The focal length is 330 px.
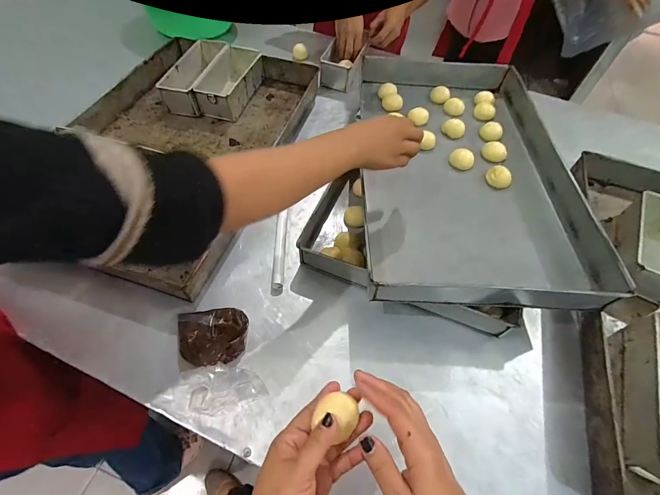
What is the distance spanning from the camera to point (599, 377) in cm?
47.6

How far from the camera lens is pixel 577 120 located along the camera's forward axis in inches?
37.80

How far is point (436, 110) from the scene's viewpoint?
0.781 metres

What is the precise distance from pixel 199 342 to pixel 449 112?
720mm

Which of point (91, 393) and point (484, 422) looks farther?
point (91, 393)

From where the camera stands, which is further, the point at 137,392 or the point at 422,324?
the point at 422,324

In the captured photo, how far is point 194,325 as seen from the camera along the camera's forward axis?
0.488 m

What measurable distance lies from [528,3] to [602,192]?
1.456 metres

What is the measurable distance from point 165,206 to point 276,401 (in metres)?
0.379

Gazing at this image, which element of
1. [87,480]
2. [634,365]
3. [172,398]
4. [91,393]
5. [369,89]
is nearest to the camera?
[172,398]

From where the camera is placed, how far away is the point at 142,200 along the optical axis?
10.55 inches

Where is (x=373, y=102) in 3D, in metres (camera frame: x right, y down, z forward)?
(0.104, -0.350, 0.801)

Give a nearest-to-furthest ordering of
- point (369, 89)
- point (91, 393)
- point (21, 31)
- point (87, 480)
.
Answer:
1. point (91, 393)
2. point (369, 89)
3. point (21, 31)
4. point (87, 480)

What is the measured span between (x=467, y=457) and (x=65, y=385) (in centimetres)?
65.1

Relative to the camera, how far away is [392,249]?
1.792 ft

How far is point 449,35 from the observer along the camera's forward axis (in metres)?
1.992

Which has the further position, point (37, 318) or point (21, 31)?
point (21, 31)

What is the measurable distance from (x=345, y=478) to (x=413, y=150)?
18.10 inches

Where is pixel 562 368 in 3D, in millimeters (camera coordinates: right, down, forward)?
(381, 198, 545)

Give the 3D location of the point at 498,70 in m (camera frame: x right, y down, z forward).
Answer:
(0.413, -0.433, 0.814)

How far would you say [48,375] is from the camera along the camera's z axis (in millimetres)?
543

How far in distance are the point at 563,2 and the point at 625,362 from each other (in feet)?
6.430

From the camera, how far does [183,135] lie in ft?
2.552
